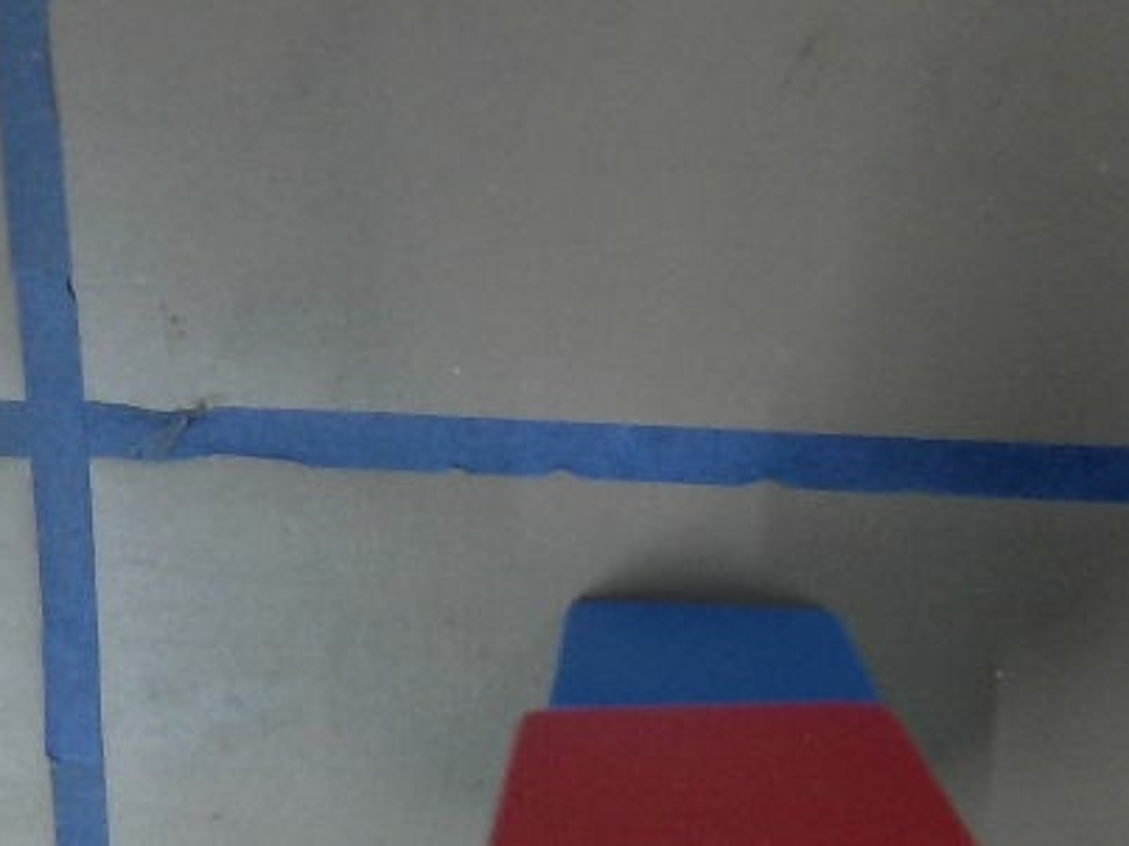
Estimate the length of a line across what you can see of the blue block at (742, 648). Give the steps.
Real size ~ 4.9 cm
Edges: (560, 652), (854, 647)
Size in the image = sqrt((854 - 560)**2 + (652 - 647)**2) = 294 px
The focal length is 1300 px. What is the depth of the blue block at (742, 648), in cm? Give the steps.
Distance from the camera = focal length * real size / size in the image = 1300 * 4.9 / 294 = 21.7 cm
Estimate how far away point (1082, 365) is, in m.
0.22
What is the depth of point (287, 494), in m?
0.23
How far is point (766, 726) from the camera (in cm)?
16.4
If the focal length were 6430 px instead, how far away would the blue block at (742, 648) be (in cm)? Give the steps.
Distance from the camera = focal length * real size / size in the image = 6430 * 4.9 / 294 = 107.2 cm
